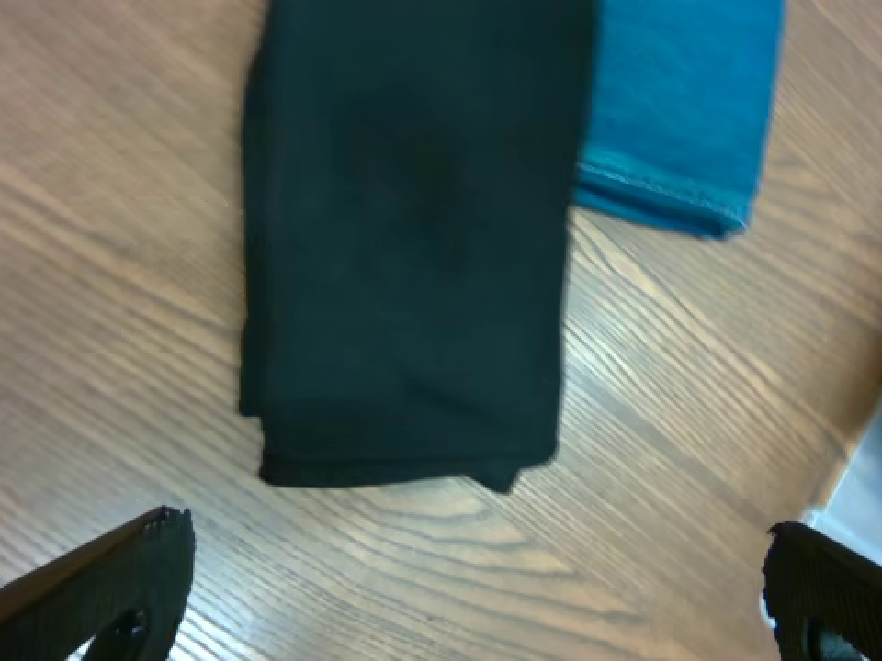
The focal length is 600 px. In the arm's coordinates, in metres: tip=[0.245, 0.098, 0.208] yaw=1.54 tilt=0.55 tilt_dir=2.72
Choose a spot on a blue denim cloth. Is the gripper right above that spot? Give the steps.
Blue denim cloth: pixel (688, 52)
Going straight down, the gripper lands at: (385, 424)
Offset right in the picture ≈ 0.144 m
Offset up in the picture ≈ 0.183 m
Picture right, in the arm's axes = (cos(yaw), sin(yaw)) = (cos(1.54), sin(1.54)) = (0.031, 1.000)
Picture up, in the arm's axes = (-sin(yaw), cos(yaw)) = (-1.000, 0.031)
Move = offset right × picture right + offset up × picture up = 0.144 × (0.031, 1.000) + 0.183 × (-1.000, 0.031) = (-0.179, 0.150) m
New position = tip + move = (0.245, 0.098) + (-0.179, 0.150) = (0.066, 0.248) m
Length of the move = √((-0.179)² + 0.150²) = 0.234 m
Lined up (within 0.02 m)? 0.234 ≥ 0.02, so no
